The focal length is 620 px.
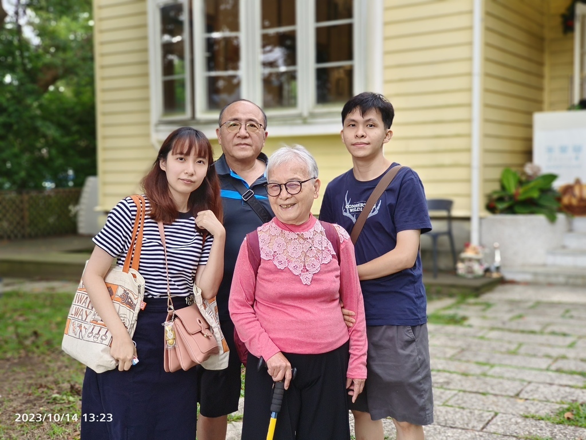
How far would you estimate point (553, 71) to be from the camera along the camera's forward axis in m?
9.66

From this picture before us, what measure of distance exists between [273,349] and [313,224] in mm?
487

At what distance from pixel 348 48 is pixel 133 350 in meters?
6.74

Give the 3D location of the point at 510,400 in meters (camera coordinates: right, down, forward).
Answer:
(1.39, 1.15, 3.94)

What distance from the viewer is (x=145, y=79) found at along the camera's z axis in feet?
33.3

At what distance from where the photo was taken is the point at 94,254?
232 centimetres

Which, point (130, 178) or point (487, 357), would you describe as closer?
point (487, 357)

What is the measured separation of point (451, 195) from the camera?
809 centimetres

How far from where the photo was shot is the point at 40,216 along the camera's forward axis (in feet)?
49.4

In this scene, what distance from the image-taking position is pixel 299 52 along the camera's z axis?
8422mm

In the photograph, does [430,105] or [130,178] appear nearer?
[430,105]

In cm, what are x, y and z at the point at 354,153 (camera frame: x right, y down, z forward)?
(25, -27, 252)

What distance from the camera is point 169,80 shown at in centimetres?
955

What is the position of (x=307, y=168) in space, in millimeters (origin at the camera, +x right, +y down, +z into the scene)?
(52, -191, 2281)

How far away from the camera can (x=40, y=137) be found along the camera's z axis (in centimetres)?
1593

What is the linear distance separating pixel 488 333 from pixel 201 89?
5513 mm

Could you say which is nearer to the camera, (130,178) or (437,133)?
(437,133)

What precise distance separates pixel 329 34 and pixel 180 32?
2.44 m

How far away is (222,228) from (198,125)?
693 cm

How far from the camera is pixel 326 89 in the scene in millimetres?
8422

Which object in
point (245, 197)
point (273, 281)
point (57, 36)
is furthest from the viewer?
point (57, 36)

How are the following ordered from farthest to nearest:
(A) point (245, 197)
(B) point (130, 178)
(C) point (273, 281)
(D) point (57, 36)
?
(D) point (57, 36), (B) point (130, 178), (A) point (245, 197), (C) point (273, 281)

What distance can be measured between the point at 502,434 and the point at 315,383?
164 centimetres
